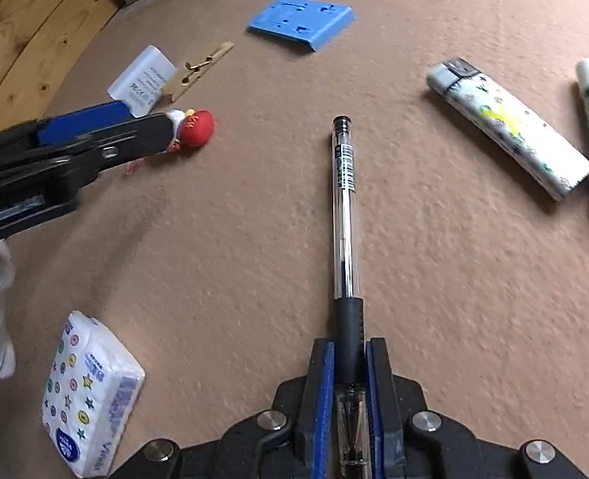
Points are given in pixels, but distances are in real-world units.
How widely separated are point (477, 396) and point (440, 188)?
80 millimetres

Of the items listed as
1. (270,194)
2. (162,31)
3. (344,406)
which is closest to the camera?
(344,406)

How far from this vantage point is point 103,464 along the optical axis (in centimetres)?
15.1

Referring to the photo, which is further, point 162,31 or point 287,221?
point 162,31

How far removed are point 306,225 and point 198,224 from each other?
0.203 ft

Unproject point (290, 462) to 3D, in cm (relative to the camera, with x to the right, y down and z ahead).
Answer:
(-0.2, 4.8, 6.9)

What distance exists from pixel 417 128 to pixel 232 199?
9.3cm

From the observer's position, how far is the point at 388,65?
0.557 ft

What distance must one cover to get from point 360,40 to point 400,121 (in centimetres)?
7.0

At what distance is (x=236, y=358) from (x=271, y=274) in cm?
3.9

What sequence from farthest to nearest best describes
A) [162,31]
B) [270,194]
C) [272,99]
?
[162,31]
[272,99]
[270,194]

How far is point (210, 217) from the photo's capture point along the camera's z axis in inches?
7.18

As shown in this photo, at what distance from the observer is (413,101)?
6.11 inches

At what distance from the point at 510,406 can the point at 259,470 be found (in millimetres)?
86

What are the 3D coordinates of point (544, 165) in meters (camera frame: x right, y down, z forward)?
(0.090, -0.028, 0.109)

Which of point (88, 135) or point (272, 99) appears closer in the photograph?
point (88, 135)

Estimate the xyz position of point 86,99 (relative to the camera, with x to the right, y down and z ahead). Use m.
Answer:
(-0.234, -0.153, 0.338)

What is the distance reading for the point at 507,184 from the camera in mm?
123

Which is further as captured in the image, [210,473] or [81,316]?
[81,316]

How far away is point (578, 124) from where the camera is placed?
0.382 ft

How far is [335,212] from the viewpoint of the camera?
14.6cm

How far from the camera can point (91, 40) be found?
1.458 feet

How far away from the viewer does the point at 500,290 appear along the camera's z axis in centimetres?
11.2
